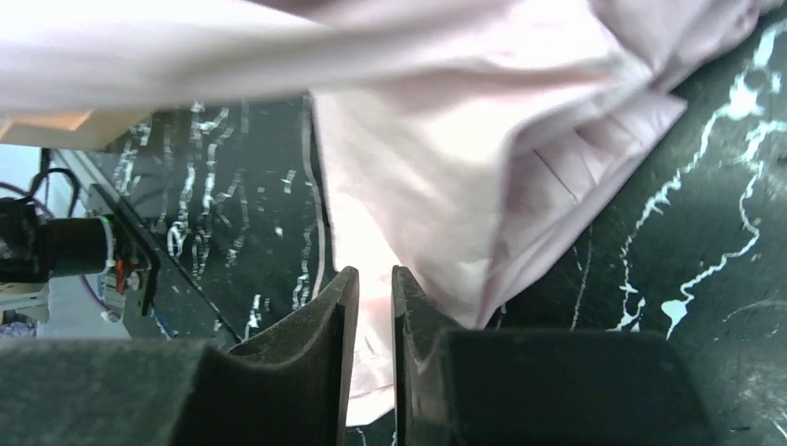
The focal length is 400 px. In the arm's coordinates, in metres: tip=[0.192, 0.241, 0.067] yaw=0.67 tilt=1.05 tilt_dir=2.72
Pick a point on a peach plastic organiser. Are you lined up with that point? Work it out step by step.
Peach plastic organiser: pixel (80, 130)
Going straight down, the gripper lands at: (447, 264)
Gap right in the image: about -0.413 m
Gap up in the image: about 0.122 m
Image right, in the arm's axes = (cos(yaw), sin(yaw)) = (cos(0.67), sin(0.67)) = (0.784, 0.621)
Image up, in the arm's axes = (-sin(yaw), cos(yaw)) = (-0.621, 0.784)
Move = gap right * image right + gap up * image up = -0.413 * (0.784, 0.621) + 0.122 * (-0.621, 0.784) = (-0.400, -0.161) m
Goal = tip + move = (0.192, 0.241) + (-0.400, -0.161) = (-0.208, 0.080) m
Length of the move = sqrt((-0.400)^2 + (-0.161)^2) = 0.431 m
Lined up (within 0.02 m)? 0.431 >= 0.02, so no
